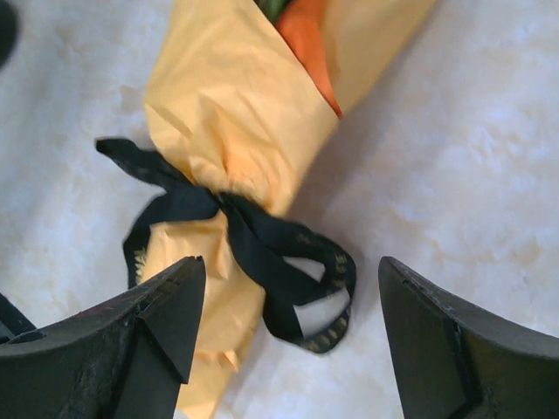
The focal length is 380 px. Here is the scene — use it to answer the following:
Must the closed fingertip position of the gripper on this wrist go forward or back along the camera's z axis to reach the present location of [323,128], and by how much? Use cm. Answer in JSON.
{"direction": "forward", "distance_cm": 5.0}

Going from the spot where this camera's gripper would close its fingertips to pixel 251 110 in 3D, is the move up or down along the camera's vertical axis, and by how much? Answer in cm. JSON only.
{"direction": "up", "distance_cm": 7.6}

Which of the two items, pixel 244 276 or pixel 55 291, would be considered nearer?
pixel 244 276

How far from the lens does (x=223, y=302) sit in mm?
255

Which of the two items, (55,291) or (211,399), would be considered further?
(55,291)

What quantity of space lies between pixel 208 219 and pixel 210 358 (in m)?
0.09

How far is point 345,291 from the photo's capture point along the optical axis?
0.824 ft

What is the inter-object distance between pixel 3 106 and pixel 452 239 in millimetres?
483

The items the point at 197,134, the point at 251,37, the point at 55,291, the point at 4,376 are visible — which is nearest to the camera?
the point at 4,376

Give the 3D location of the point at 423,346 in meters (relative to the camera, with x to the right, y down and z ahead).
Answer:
(0.037, 0.035, 0.095)

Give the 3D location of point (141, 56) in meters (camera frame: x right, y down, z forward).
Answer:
(-0.131, -0.146, 0.366)

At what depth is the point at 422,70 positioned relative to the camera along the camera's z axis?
266 millimetres

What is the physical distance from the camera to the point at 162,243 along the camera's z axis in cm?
25.5

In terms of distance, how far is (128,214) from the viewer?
351 mm

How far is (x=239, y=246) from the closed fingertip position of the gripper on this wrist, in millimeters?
99

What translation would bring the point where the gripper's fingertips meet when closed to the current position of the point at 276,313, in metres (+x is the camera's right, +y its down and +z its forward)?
(-0.006, 0.055, 0.128)

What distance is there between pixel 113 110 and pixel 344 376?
0.32 meters

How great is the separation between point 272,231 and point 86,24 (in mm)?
327

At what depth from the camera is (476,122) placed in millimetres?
249

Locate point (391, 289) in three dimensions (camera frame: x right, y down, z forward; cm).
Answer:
(3.8, 2.7, 12.7)

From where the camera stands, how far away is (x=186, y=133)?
0.26m

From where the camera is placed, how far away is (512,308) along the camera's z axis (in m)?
0.23

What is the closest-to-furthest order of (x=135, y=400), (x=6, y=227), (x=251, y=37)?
(x=135, y=400), (x=251, y=37), (x=6, y=227)

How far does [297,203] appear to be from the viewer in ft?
0.96

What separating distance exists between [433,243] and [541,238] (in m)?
0.07

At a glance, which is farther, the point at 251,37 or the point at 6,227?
the point at 6,227

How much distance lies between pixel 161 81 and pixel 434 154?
0.628ft
